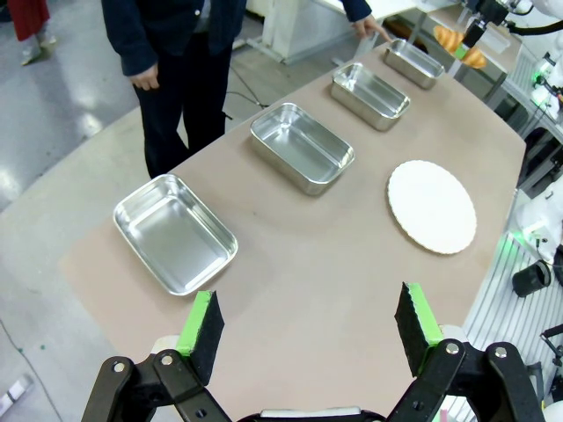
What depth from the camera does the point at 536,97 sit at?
4.317ft

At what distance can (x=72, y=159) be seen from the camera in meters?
1.517

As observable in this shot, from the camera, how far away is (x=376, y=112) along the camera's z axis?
2.179 feet

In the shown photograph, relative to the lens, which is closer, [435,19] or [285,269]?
[285,269]

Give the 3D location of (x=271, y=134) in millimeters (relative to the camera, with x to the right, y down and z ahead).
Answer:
(-20, -162, 621)

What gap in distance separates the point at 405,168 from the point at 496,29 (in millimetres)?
1745

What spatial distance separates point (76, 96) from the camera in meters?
1.743

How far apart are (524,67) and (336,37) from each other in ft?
4.908

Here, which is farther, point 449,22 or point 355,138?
point 449,22

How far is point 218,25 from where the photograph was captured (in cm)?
74.7

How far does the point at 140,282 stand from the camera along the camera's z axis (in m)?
0.456

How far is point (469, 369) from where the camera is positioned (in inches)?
3.48

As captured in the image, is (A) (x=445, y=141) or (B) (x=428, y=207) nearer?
(B) (x=428, y=207)

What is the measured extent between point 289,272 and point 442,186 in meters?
0.411

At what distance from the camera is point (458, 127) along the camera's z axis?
0.790 meters

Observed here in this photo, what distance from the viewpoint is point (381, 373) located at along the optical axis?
45.0 centimetres

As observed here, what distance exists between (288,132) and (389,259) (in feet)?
1.041

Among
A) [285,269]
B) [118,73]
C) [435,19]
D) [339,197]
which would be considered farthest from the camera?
[118,73]

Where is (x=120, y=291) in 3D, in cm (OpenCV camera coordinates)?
(-25.0, 11.8, 44.3)

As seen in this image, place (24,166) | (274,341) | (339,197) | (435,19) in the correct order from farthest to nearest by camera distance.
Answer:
(24,166) > (435,19) > (339,197) > (274,341)

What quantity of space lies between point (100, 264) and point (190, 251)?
0.502 feet

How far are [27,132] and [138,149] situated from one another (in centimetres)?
87.2

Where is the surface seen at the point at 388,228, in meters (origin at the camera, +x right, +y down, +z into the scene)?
(0.203, 0.024, 0.583)
